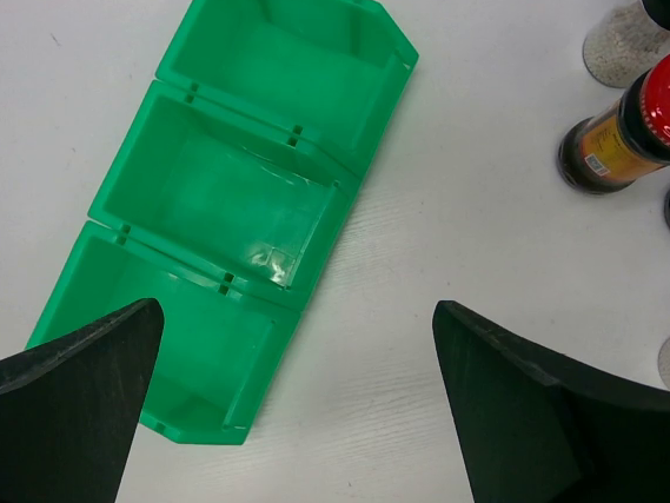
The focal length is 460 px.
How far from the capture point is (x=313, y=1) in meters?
0.367

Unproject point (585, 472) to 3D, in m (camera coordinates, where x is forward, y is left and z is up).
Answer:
(0.067, -0.036, -0.032)

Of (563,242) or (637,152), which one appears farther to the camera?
(563,242)

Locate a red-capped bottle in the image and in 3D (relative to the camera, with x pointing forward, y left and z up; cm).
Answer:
(637, 131), at (29.4, -18.9, 7.5)

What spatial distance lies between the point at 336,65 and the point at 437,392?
1.003ft

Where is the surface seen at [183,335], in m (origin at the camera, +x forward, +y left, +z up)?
(0.408, 0.137, -0.075)

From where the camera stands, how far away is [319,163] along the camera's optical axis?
348 mm

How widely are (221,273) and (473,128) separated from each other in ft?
0.837

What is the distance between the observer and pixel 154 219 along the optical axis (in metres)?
0.419

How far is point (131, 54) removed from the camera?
0.438 m

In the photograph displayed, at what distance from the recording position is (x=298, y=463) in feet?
1.294

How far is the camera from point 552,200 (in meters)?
0.407

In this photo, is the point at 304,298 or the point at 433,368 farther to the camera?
the point at 433,368

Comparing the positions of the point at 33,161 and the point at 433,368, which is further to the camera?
the point at 33,161

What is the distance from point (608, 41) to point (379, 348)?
0.312 m

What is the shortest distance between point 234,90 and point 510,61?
25.2 centimetres

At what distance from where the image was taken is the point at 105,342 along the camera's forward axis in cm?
10.8

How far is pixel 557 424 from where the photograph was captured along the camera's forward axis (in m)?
0.075
